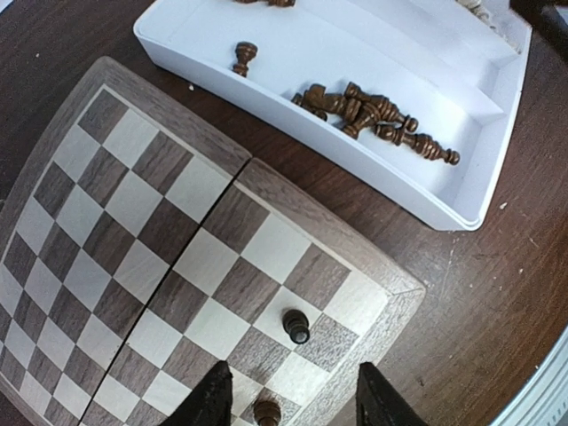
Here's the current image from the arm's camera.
farther from lens, the point at 229,210 or the point at 445,364 ... The point at 445,364.
the point at 64,311 distance to camera ... 15.7 cm.
the point at 306,251 depth value ... 17.4 cm.
